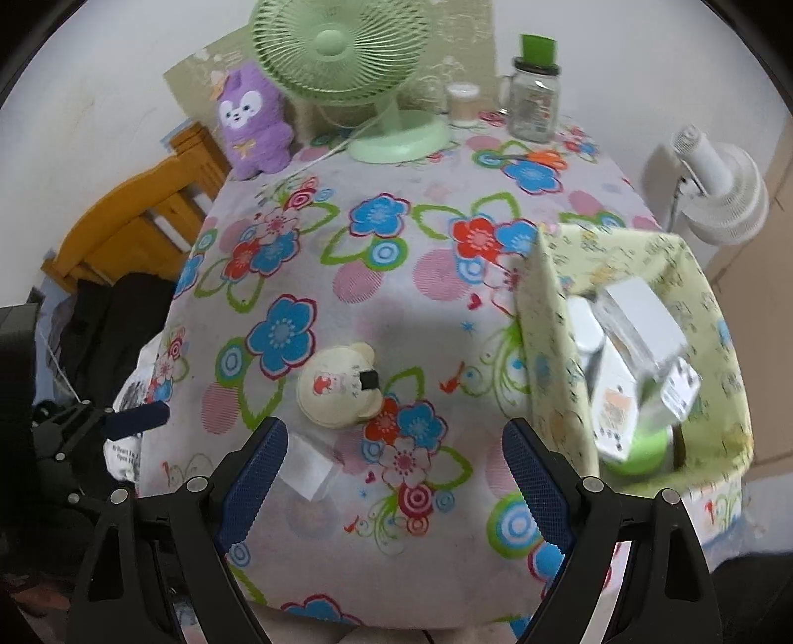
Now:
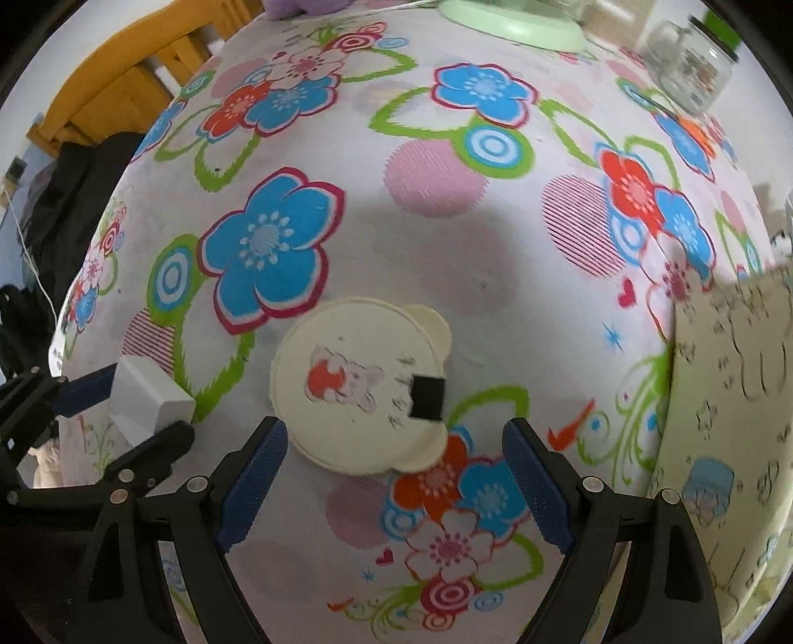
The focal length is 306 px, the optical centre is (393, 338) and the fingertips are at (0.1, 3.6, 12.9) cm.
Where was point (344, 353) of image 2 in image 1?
[328, 371]
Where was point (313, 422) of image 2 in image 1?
[319, 405]
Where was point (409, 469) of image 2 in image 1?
[366, 415]
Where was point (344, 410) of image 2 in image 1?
[332, 396]
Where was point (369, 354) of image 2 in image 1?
[339, 368]
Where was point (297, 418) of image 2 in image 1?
[311, 405]
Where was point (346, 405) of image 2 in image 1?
[332, 393]
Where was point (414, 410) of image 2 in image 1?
[363, 387]
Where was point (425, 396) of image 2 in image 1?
[367, 379]
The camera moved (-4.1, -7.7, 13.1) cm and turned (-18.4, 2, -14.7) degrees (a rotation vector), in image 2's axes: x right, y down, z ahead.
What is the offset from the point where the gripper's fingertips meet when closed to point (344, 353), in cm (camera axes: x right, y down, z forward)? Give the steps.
Same point in image 1: (328, 371)
Lens distortion: small
With the camera's turn undone = (328, 371) rotated by (18.4, -2, 14.7) degrees = (321, 253)
Disparity in y = 253 - 353 = -100 px
Pixels from centre = 253 - 338 = -85 px
Depth = (focal length × move down - pixels from centre × move ahead) / disparity = (306 × (-7.7) - (-85) × 13.1) / (-100) = (-2356.2 - (-1113.5)) / (-100) = -1242.7 / (-100) = 12.4 cm
Right of the camera = (x - centre x) × depth / focal length = (344 - 393) × 12.4 / 306 = -2.0 cm
Down from the camera = (y - centre y) × depth / focal length = (353 - 338) × 12.4 / 306 = 0.6 cm
Offset = (right, down, depth) - fingertips = (-2.0, 0.6, 12.4) - (0.1, 3.6, 12.9) = (-2.1, -3.0, -0.5) cm
Between the fingers? no
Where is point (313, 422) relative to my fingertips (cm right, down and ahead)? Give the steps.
Same point in image 1: (319, 405)
Lens distortion: small
With the camera's turn undone = (319, 405) rotated by (18.4, -2, 14.7) degrees = (306, 284)
Disparity in y = 284 - 422 = -138 px
Pixels from centre = 284 - 338 = -54 px
Depth = (focal length × move down - pixels from centre × move ahead) / disparity = (306 × (-7.7) - (-54) × 13.1) / (-138) = (-2356.2 - (-707.4)) / (-138) = -1648.8 / (-138) = 11.9 cm
Right of the camera ≈ -3.3 cm
Down from the camera ≈ 3.5 cm
Offset = (right, down, depth) - fingertips = (-3.3, 3.5, 11.9) - (0.1, 3.6, 12.9) = (-3.4, -0.1, -1.0) cm
Between the fingers? maybe
